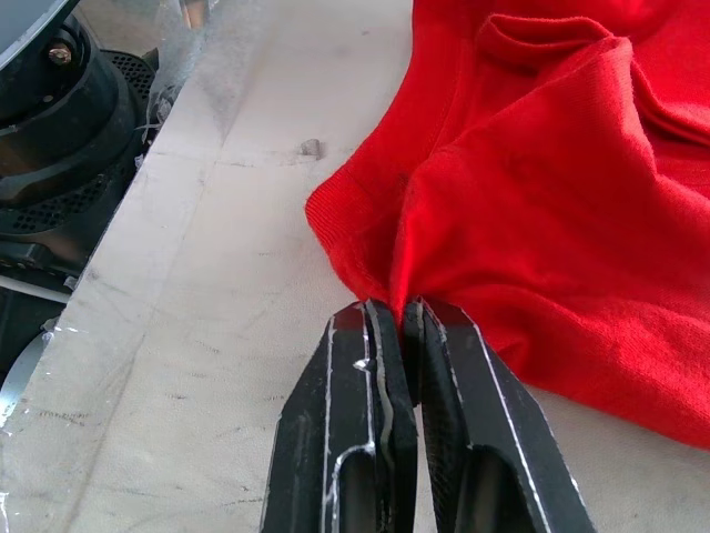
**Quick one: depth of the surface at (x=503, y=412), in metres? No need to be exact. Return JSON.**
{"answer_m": 0.06}

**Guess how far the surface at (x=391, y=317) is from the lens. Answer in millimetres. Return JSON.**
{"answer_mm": 83}

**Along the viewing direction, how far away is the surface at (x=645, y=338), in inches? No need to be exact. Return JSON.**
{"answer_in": 4}

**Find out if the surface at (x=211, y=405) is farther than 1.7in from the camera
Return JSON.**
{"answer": true}

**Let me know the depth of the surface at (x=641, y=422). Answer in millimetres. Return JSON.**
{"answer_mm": 93}

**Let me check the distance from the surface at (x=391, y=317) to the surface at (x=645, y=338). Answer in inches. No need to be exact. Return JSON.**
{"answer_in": 2}

